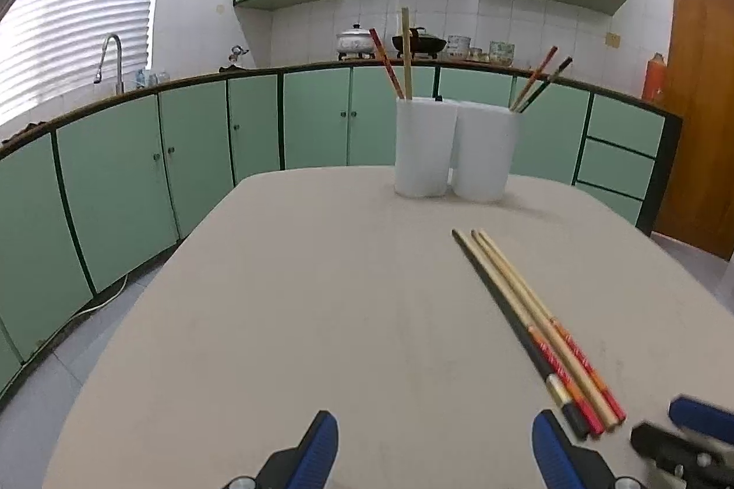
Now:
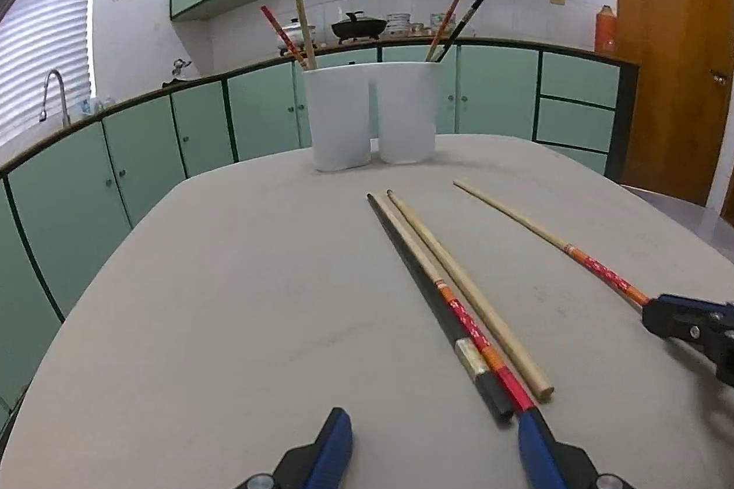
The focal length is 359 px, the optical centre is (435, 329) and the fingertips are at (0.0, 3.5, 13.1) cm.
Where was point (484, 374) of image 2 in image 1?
[569, 403]
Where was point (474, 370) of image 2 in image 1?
[562, 400]
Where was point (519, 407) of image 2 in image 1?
[594, 431]
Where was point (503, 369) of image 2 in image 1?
[581, 402]
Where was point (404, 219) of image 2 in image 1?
[492, 262]
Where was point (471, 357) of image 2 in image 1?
[559, 390]
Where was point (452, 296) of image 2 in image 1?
[541, 338]
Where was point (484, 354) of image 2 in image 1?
[568, 388]
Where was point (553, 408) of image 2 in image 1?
[613, 435]
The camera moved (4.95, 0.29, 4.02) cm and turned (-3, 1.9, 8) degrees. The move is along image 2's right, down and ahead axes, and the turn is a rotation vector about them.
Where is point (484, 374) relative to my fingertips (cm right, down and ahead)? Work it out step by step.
Match in image 1: (569, 403)
Lens distortion: too large to triangulate
Estimated depth ~ 13.6 cm
Right of the camera = (x - centre x) * depth / focal length = (484 - 435) * 13.6 / 359 = 1.9 cm
Down from the camera = (y - centre y) * depth / focal length = (374 - 329) * 13.6 / 359 = 1.7 cm
From the fingertips = (right, down, depth) - fingertips = (1.9, 1.7, 13.6) - (0.0, 3.5, 13.1) = (1.9, -1.8, 0.5) cm
Between the fingers? maybe
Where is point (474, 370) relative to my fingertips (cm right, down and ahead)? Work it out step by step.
Match in image 1: (562, 400)
Lens distortion: too large to triangulate
Estimated depth ~ 14.0 cm
Right of the camera = (x - centre x) * depth / focal length = (474 - 435) * 14.0 / 359 = 1.5 cm
Down from the camera = (y - centre y) * depth / focal length = (370 - 329) * 14.0 / 359 = 1.6 cm
From the fingertips = (right, down, depth) - fingertips = (1.5, 1.6, 14.0) - (0.0, 3.5, 13.1) = (1.5, -1.9, 0.9) cm
Between the fingers? maybe
